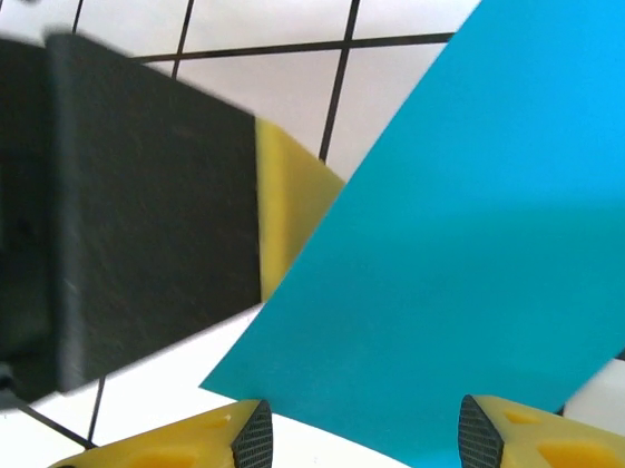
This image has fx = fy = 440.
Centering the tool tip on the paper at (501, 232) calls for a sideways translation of 4.4 cm right.
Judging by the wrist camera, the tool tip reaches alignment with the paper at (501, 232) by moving up.
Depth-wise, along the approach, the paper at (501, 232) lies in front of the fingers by 6.1 cm.
